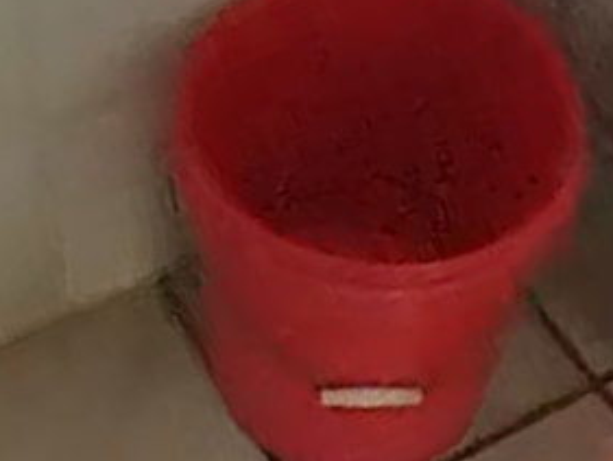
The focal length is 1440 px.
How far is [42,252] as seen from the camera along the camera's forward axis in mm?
1303

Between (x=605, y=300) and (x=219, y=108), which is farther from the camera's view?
(x=605, y=300)

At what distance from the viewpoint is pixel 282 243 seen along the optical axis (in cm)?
104.0

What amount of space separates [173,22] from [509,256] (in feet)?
1.194

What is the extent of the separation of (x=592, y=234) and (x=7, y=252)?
526 mm

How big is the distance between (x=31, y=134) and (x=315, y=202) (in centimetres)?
24.8

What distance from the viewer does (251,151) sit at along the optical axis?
122.7cm

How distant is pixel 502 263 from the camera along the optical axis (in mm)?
1025

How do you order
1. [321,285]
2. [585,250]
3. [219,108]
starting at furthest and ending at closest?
1. [585,250]
2. [219,108]
3. [321,285]

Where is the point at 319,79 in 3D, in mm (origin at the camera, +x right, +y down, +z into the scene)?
(11, -129, 1237)

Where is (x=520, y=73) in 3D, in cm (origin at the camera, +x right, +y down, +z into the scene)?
(18.4, -13.6, 126.5)

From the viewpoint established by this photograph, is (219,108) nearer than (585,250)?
Yes

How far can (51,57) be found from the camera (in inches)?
45.37

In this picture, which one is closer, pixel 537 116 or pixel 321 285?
pixel 321 285

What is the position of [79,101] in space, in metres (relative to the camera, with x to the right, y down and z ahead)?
(-0.192, -0.109, 1.205)

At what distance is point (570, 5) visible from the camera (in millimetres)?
1254

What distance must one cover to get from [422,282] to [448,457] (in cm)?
35.2

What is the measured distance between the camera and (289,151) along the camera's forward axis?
4.044 ft

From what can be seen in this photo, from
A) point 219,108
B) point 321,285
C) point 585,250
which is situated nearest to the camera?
point 321,285

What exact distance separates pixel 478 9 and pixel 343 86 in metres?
0.132

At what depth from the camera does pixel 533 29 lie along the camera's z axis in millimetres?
1253

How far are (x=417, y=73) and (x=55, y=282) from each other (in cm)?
39.3

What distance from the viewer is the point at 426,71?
123.6 centimetres
